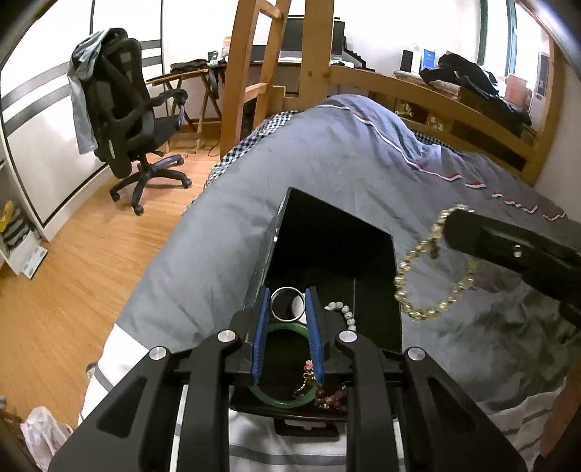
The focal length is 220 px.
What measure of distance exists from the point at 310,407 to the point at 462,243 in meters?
0.162

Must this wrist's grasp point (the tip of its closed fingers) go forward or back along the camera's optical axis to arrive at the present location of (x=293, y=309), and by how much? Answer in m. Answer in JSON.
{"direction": "forward", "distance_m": 0.069}

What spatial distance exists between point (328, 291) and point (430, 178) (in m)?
0.368

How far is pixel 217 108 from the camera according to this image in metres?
1.689

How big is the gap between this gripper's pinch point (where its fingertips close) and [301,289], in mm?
89

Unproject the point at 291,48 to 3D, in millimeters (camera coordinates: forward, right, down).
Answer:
(1262, 23, -1501)

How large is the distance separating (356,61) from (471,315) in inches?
75.96

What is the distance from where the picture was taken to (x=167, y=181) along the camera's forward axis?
1.348 meters

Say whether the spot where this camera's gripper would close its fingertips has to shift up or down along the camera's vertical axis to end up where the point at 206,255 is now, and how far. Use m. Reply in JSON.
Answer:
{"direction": "up", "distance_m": 0.022}

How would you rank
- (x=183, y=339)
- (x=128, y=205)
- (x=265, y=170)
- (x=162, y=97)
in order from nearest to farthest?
(x=183, y=339), (x=265, y=170), (x=162, y=97), (x=128, y=205)

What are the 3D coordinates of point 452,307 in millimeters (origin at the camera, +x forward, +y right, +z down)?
(219, 208, 83)

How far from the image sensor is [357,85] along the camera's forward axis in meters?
0.601

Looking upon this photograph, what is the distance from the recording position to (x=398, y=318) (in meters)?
0.161

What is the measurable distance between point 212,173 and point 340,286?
43.0cm

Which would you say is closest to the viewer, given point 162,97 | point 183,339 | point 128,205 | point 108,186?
point 183,339

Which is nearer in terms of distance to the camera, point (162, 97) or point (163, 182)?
point (162, 97)

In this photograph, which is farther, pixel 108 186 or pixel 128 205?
pixel 108 186

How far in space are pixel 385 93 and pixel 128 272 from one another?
50.72 inches

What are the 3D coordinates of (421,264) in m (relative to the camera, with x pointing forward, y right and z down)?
(0.260, 0.177, 0.030)

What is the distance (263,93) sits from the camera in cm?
60.5

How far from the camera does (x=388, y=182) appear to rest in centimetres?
33.1

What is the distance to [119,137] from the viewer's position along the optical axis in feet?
2.621

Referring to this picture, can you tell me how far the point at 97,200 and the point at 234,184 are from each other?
167.7 cm

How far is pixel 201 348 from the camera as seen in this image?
7.1 centimetres

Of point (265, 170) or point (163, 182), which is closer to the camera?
point (265, 170)

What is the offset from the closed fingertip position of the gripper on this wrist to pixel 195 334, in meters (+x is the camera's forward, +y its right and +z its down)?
(0.018, -0.069, 0.035)

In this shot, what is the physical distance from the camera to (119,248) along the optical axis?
0.935 metres
